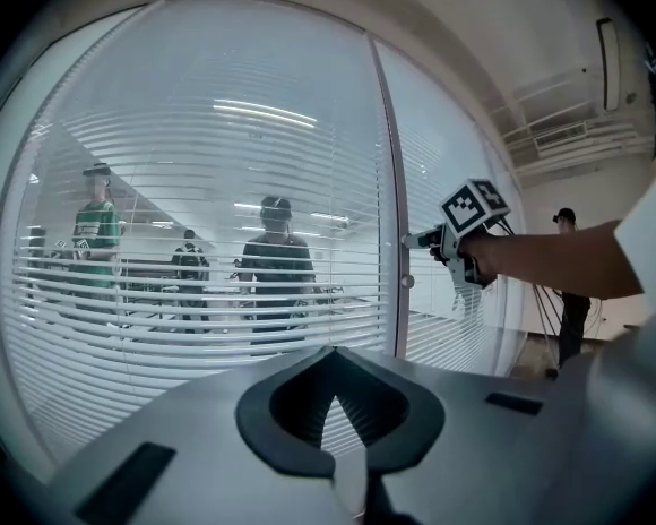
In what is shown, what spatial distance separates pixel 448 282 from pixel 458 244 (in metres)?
0.308

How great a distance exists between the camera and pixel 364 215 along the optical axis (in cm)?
34.4

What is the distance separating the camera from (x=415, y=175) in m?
0.432

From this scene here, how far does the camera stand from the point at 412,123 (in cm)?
47.0

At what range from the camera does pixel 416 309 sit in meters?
0.390

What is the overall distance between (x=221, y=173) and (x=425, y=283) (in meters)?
0.508

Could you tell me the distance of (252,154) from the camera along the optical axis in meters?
0.258

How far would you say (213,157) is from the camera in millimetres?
230

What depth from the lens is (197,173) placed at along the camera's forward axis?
0.219m

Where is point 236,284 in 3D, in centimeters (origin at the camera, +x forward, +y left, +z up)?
(23.7, 13.6, -3.2)

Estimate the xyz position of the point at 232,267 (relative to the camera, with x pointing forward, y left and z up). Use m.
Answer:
(0.236, 0.142, -0.007)

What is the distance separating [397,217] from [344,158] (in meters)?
0.179

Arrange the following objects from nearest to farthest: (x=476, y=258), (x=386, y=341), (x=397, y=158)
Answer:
(x=476, y=258) → (x=386, y=341) → (x=397, y=158)

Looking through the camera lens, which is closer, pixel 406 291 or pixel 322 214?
pixel 322 214

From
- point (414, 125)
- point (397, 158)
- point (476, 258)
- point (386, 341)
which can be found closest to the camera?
point (476, 258)

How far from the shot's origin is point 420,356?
1.275 feet

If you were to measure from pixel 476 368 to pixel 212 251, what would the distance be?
108.5 centimetres

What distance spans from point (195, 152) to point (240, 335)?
30.8 cm

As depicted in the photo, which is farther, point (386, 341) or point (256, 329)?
point (386, 341)

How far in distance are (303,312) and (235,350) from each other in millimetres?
122

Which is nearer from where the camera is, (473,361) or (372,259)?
(372,259)

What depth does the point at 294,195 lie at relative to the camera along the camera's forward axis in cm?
28.6

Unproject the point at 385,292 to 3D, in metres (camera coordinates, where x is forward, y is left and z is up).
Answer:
(0.347, -0.121, -0.063)
